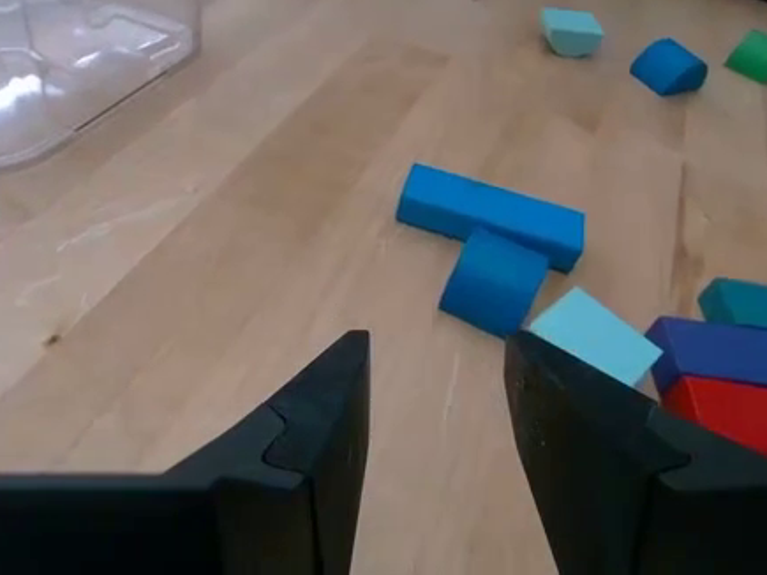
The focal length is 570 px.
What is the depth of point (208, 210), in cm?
22.6
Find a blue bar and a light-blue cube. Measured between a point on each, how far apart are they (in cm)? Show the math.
Blue bar: pixel (491, 219), depth ≈ 22.6 cm
Light-blue cube: pixel (593, 337), depth ≈ 18.9 cm
Offset in the image plane ≈ 5.0 cm
Depth offset = 22.6 − 18.9 = 3.7 cm
Distance = √(offset in the image plane² + depth offset²) = √(5.0² + 3.7²) = 6.2 cm
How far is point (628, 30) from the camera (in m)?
0.402
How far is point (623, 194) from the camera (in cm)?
27.3
